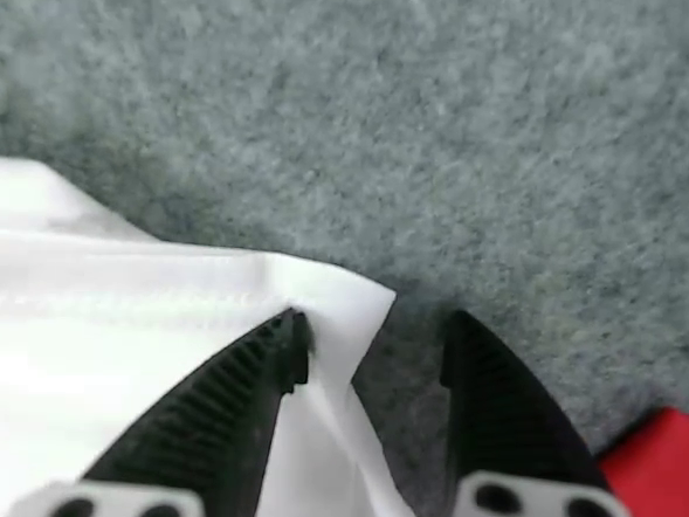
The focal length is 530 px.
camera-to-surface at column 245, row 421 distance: 9 centimetres
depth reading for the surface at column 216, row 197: 11 centimetres
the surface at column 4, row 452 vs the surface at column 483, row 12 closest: the surface at column 483, row 12
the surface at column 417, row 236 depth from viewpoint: 11 centimetres
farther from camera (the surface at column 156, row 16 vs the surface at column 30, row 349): the surface at column 30, row 349
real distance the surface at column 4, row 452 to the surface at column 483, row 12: 15 centimetres
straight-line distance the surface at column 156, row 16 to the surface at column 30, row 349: 8 centimetres
